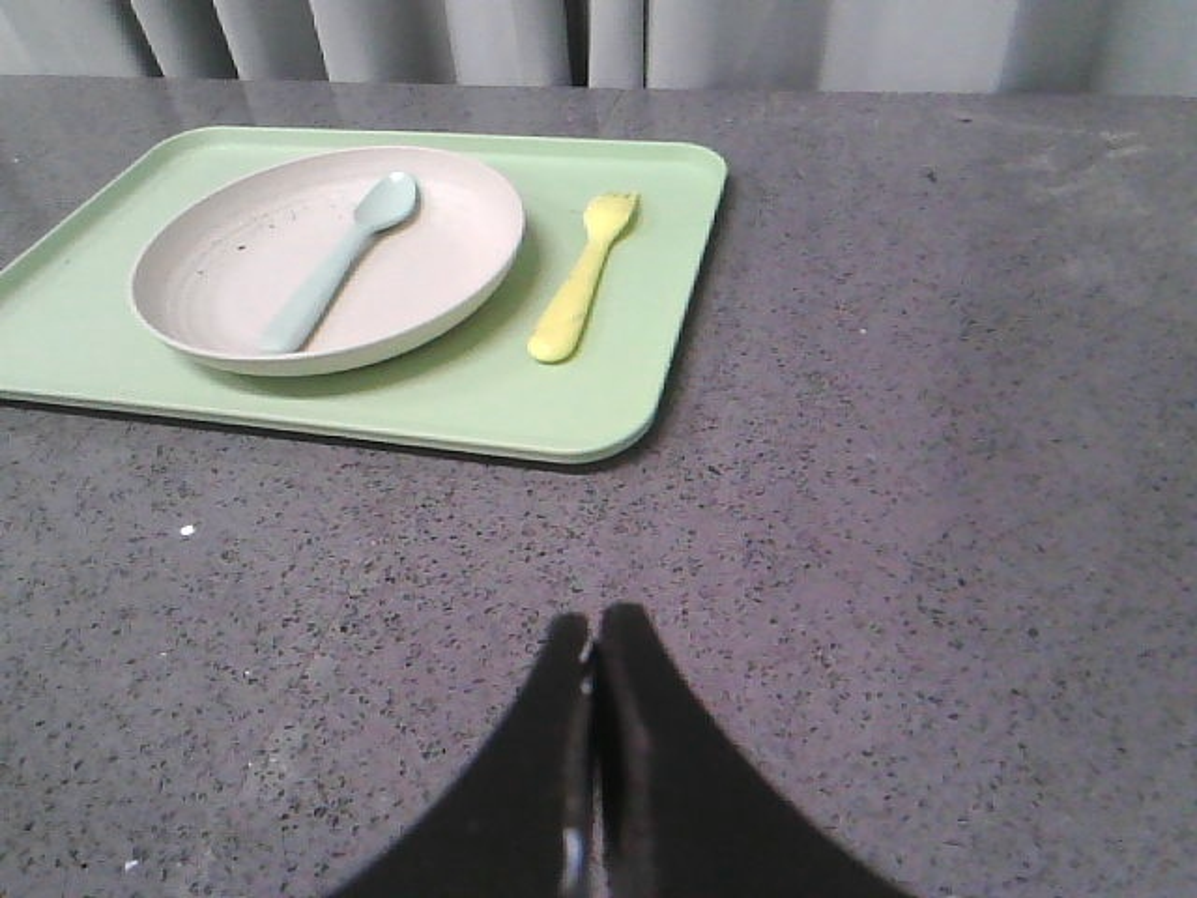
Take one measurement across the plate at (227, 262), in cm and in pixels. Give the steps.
Physical span ≈ 19.4 cm
Edge pixels: (133, 312), (522, 215)
Span in pixels = sqrt((522 - 133)^2 + (312 - 215)^2) = 401 px
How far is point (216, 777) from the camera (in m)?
0.291
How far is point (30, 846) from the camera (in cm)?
27.9
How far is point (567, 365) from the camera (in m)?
0.423
